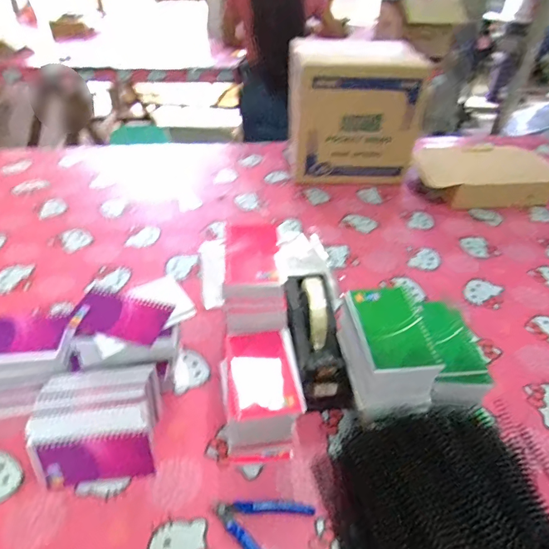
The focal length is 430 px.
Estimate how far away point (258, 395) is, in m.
0.531
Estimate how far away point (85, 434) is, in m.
0.513
